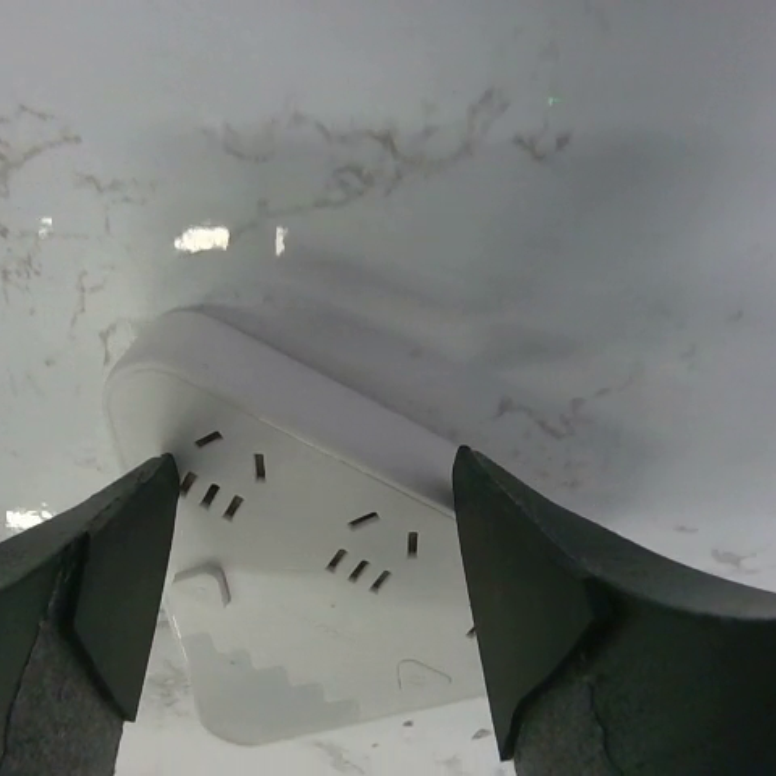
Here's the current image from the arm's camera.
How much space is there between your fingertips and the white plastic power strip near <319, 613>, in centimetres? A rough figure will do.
About 4 centimetres.

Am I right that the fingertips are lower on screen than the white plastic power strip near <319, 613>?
No.

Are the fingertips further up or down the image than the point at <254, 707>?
Up.

